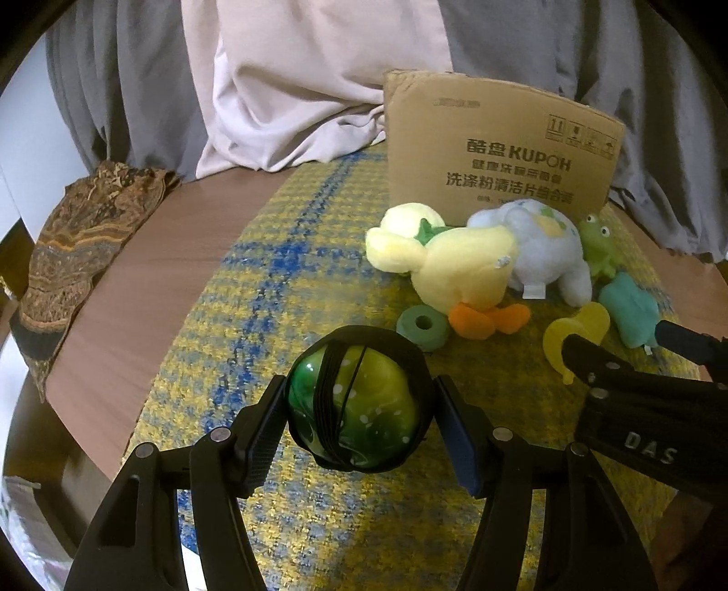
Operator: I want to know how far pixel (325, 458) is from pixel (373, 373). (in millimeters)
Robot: Close to 39 millimeters.
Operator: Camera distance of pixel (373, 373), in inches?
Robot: Estimated at 3.5 inches.
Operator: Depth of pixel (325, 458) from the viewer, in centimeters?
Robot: Somewhere near 9.3 centimeters.
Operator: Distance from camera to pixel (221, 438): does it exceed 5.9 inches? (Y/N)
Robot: N
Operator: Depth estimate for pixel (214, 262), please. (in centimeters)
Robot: I'd say 27.3 centimeters.
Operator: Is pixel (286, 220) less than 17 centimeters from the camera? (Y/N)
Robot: N
